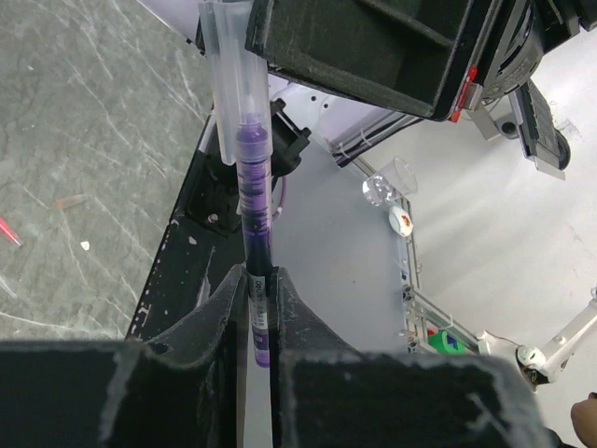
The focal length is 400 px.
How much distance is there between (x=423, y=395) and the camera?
0.106ft

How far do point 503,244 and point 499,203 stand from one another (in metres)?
0.248

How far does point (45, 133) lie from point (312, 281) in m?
0.410

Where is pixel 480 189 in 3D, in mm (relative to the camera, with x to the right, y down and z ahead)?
(543, -104, 1225)

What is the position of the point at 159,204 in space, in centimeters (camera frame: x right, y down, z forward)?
(-17.1, -2.3, 48.4)

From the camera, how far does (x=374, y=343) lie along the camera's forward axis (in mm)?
685

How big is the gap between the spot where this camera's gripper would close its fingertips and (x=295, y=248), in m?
0.489

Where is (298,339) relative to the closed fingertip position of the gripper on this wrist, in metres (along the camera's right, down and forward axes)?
(0.013, 0.005, -0.068)

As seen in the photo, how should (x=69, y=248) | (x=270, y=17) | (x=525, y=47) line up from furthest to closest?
1. (x=69, y=248)
2. (x=525, y=47)
3. (x=270, y=17)

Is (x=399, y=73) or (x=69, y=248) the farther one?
(x=69, y=248)

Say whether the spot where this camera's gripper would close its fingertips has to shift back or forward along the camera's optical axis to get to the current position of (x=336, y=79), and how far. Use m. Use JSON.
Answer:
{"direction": "back", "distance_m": 0.035}

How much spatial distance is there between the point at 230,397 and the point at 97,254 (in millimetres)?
392

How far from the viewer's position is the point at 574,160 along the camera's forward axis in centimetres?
114.1

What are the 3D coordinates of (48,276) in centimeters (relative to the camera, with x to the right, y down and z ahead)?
(-23.1, 4.9, 35.9)

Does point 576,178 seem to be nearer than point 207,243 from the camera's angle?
No

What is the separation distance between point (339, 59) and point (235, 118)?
36 mm

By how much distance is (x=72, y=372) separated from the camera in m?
0.032

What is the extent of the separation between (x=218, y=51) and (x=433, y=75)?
0.078 m

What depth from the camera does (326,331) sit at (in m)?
0.087

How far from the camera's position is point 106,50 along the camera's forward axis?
528 millimetres

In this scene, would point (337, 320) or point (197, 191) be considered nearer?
point (197, 191)

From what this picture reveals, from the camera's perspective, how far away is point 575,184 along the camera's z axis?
4.004 feet

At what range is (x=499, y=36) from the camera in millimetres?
142

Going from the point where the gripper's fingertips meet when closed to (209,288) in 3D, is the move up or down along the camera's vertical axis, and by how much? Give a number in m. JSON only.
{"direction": "down", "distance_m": 0.059}

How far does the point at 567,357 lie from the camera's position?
847mm

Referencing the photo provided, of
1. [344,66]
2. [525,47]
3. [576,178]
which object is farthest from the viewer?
[576,178]

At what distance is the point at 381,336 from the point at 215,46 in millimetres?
680
